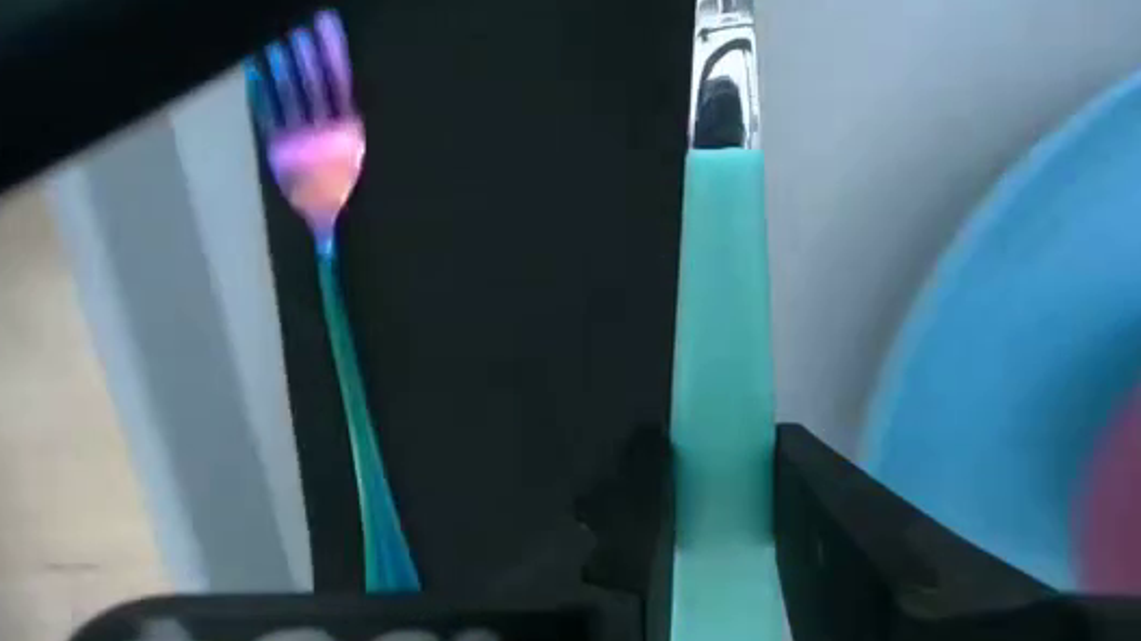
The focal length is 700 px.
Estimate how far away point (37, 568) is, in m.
0.213
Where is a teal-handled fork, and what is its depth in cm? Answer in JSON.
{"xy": [310, 128], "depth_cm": 18.8}
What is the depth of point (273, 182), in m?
0.191
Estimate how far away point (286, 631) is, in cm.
3.5
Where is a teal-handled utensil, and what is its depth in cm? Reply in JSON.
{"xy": [726, 620], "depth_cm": 9.8}
